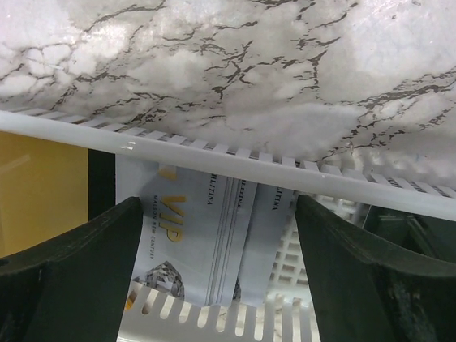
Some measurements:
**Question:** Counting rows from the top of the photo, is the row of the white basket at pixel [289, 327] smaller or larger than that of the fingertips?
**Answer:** larger

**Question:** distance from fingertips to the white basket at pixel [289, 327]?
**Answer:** 0.075 m

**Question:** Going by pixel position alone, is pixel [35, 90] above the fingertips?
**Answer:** yes

